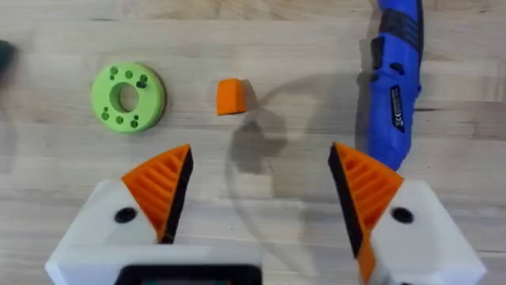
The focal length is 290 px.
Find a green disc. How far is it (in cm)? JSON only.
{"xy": [123, 74], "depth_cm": 35.3}
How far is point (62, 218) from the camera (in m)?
0.403
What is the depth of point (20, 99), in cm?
39.1
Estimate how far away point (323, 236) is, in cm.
37.5
